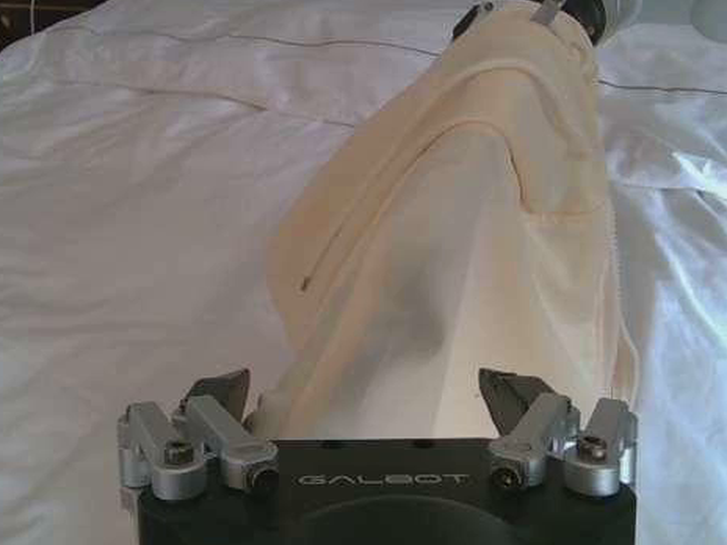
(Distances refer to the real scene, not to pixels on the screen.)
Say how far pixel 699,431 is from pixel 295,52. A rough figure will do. 938 millimetres
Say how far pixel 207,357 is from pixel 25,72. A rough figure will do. 1224 millimetres
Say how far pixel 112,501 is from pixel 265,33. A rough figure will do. 1010 millimetres
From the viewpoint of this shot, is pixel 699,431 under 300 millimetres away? nope
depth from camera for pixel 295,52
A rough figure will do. 1177 millimetres
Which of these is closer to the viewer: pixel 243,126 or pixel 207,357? pixel 207,357
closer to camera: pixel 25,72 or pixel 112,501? pixel 112,501
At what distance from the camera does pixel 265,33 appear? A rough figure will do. 1269 millimetres
